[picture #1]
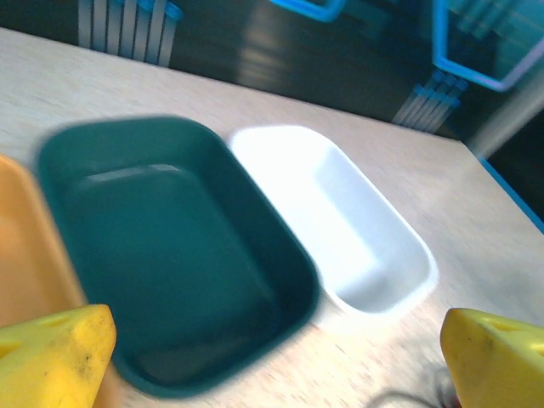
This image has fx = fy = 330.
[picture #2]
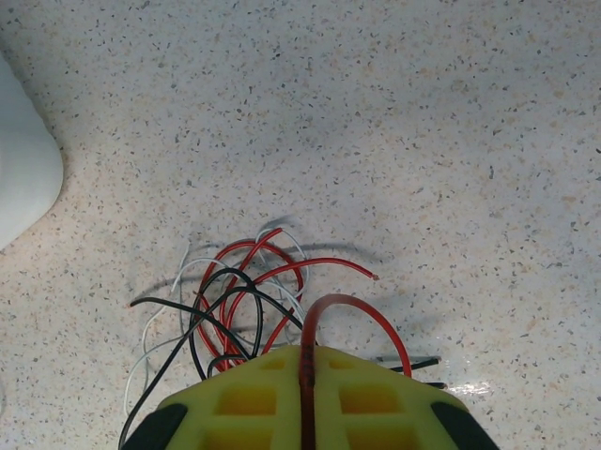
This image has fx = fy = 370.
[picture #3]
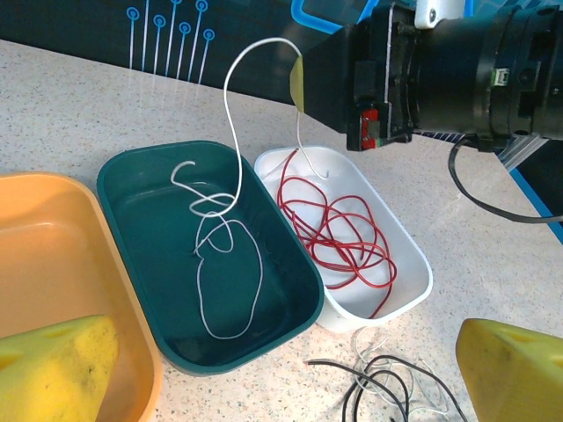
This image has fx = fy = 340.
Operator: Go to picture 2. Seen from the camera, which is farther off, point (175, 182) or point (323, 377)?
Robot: point (175, 182)
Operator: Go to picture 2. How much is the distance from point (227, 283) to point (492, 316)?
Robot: 16.7 cm
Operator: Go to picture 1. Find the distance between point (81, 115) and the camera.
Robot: 38.2 cm
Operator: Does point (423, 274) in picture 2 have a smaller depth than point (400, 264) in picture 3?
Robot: yes
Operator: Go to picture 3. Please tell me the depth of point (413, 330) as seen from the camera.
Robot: 42.8 cm
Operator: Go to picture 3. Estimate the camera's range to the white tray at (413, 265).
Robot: 42.8 cm
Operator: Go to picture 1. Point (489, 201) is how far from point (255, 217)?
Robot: 57.1 cm
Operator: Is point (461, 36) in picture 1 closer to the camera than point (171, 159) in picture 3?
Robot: no
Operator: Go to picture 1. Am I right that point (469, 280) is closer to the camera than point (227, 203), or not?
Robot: no
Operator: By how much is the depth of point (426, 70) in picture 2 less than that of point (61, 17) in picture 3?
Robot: 25.8 cm
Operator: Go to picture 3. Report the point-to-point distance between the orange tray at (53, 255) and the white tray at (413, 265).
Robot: 39.9 cm
